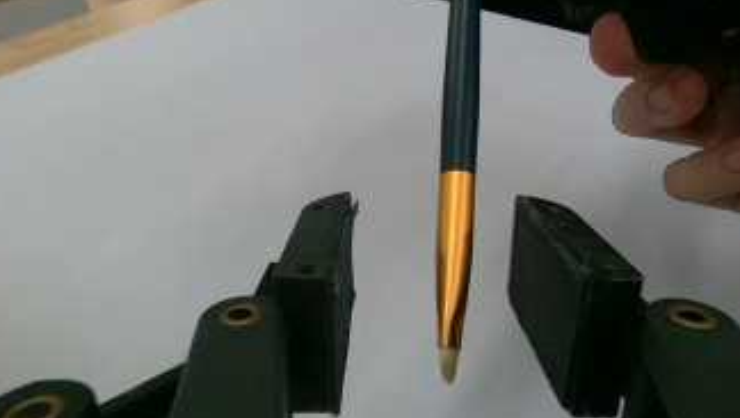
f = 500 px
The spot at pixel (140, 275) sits 22.0 centimeters from the camera.
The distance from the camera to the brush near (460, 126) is 10.7 centimeters.
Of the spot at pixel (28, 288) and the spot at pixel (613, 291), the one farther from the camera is the spot at pixel (28, 288).
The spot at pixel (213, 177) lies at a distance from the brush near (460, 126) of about 19.6 centimeters.
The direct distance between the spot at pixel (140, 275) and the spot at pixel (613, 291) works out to 20.2 centimeters.
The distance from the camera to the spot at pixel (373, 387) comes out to 18.5 centimeters.
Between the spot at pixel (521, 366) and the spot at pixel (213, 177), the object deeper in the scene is the spot at pixel (213, 177).
